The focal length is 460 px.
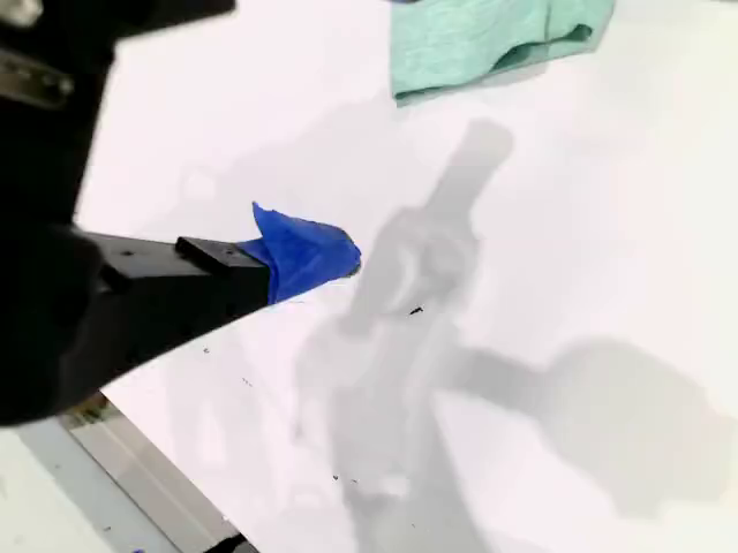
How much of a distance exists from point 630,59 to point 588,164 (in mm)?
27

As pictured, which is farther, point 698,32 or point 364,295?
point 364,295

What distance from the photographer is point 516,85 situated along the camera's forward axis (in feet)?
0.427

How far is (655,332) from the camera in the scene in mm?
111

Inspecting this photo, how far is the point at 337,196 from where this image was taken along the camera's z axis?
0.549 ft

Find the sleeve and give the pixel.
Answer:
(486, 39)

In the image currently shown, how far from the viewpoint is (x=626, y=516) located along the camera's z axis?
11.5 centimetres

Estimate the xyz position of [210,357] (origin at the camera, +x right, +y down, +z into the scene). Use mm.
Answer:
(-76, 35, 212)

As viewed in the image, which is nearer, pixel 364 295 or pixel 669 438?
pixel 669 438

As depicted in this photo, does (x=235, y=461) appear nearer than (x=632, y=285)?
No

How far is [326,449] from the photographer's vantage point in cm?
17.5

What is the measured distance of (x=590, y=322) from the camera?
119 millimetres

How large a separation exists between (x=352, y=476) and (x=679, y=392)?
0.112m

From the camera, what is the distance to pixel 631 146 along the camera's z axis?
0.370 feet

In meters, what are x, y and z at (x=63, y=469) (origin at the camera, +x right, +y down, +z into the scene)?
(-0.194, 0.118, 0.282)

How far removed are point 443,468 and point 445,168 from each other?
0.096 meters

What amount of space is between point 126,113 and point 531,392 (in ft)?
0.790

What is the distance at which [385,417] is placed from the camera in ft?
0.521
